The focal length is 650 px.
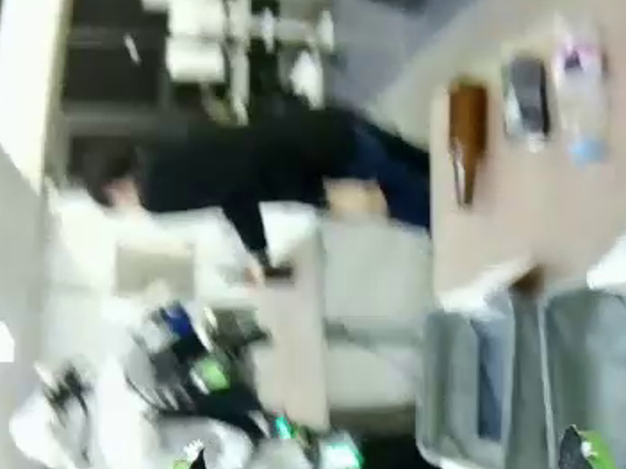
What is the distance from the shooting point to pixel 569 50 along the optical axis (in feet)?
2.08

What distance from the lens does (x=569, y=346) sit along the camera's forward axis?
55.5 centimetres

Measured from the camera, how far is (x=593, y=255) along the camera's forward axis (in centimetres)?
62.8

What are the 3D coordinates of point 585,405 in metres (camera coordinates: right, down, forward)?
(0.254, 0.155, 0.553)

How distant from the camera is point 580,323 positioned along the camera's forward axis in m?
0.55

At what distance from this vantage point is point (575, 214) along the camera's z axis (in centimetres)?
66.1

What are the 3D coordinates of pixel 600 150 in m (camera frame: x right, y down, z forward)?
(0.291, -0.092, 0.619)

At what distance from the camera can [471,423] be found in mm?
739

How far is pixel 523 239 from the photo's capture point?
0.76 m

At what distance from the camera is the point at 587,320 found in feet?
1.79

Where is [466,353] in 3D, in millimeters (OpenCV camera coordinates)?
(183, 141, 754)

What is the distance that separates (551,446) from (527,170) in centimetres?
34.8

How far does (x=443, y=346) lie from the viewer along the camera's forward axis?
770 millimetres
